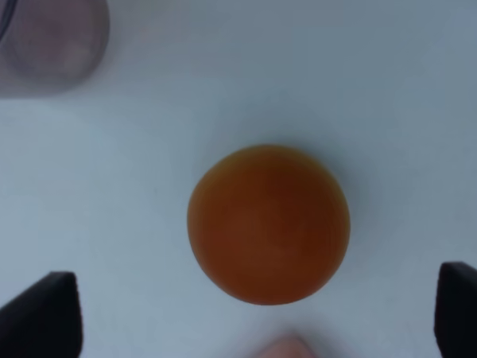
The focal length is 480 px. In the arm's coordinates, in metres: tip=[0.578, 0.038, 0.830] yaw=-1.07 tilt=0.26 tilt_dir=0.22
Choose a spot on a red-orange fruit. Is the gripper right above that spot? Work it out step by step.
Red-orange fruit: pixel (269, 215)
Going straight down, the gripper lands at: (238, 220)
Offset right in the image ≈ 0.013 m
Offset up in the image ≈ 0.002 m
Image right, in the arm's axes = (cos(yaw), sin(yaw)) = (cos(-1.07), sin(-1.07)) = (0.480, -0.877)
Image up, in the arm's axes = (-sin(yaw), cos(yaw)) = (0.877, 0.480)
Move = offset right × image right + offset up × image up = 0.013 × (0.480, -0.877) + 0.002 × (0.877, 0.480) = (0.008, -0.010) m
New position = tip + move = (0.578, 0.038) + (0.008, -0.010) = (0.586, 0.028) m
Length of the move = √(0.008² + (-0.010)²) = 0.013 m
Lined up (within 0.02 m)? 0.013 < 0.02, so yes
